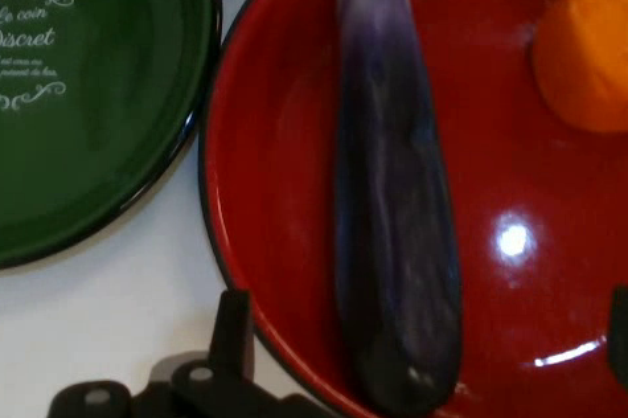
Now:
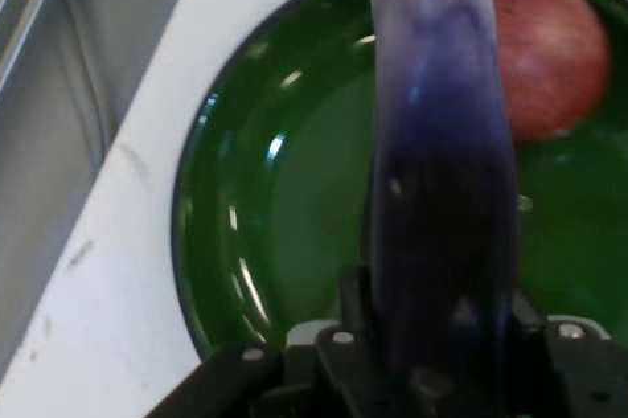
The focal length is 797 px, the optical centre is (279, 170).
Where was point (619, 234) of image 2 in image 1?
[155, 2]
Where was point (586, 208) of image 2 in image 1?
out of view
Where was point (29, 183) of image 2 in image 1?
out of view
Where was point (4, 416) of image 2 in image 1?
out of view
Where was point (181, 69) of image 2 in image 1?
out of view
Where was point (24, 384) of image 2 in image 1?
out of view
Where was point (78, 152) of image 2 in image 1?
out of view
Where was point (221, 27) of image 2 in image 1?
out of view
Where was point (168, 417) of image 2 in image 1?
on the gripper
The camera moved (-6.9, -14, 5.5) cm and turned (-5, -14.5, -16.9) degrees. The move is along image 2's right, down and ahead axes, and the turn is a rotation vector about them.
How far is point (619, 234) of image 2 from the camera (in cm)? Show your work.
Match in image 1: (155, 2)
Lens distortion: small
With the camera's turn undone = (155, 2) rotated by (5, 14.5, 16.9) degrees = (421, -71)
Shift in y = -71 - 234 = -305 px
Pixels from centre = -71 - 170 = -241 px
Depth = (focal length * move down - pixels from centre * move ahead) / shift = (797 * (-14) - (-241) * 5.5) / (-305) = (-11158 - (-1325.5)) / (-305) = -9832.5 / (-305) = 32.2 cm
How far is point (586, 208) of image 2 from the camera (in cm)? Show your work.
Match in image 1: out of view, so can't triangulate
Estimated depth: about 33.1 cm
